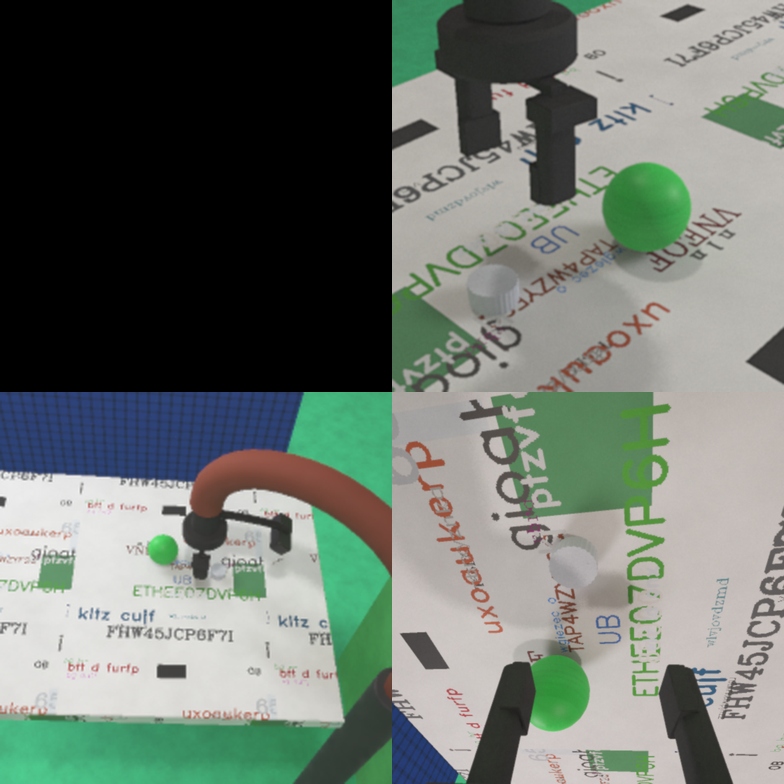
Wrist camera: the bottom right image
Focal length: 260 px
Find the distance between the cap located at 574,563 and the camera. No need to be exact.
about 0.16 meters
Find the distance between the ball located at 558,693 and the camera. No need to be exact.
about 0.19 meters
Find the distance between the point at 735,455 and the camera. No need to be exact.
about 0.13 meters
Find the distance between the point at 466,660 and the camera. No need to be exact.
about 0.25 meters
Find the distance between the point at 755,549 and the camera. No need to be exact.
about 0.16 meters
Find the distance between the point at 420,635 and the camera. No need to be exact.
about 0.23 meters
